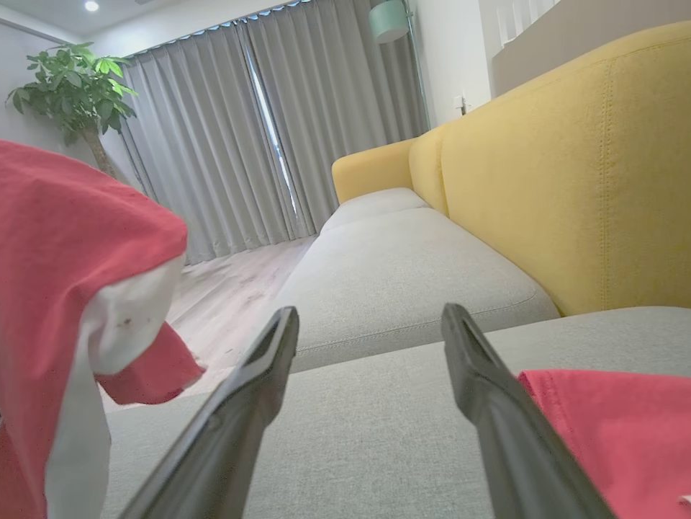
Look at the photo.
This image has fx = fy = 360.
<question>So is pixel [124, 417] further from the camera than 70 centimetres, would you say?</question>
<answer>No.</answer>
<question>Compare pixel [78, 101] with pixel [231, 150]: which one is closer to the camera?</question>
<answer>Pixel [78, 101].</answer>
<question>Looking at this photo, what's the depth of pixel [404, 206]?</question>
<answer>170 centimetres.</answer>
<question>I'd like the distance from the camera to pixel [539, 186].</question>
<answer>60 centimetres.</answer>
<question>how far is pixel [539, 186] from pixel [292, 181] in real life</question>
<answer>322 centimetres.</answer>
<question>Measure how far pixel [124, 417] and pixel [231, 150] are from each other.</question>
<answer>350 centimetres.</answer>
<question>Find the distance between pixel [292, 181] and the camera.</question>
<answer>363 centimetres.</answer>
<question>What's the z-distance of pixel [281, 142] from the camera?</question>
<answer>355 centimetres.</answer>
